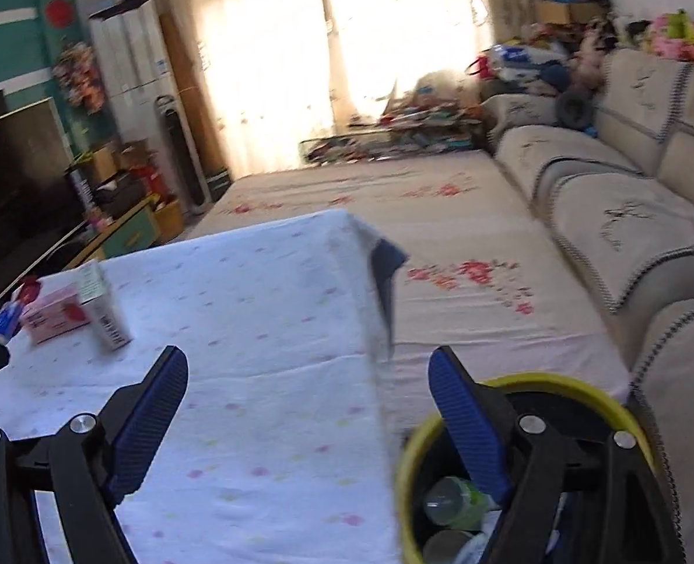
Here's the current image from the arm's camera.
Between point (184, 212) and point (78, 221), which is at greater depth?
Point (184, 212), by depth.
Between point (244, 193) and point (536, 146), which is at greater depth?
Point (244, 193), by depth.
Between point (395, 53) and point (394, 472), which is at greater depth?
Point (395, 53), by depth.
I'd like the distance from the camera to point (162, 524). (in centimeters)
Around 19 cm.
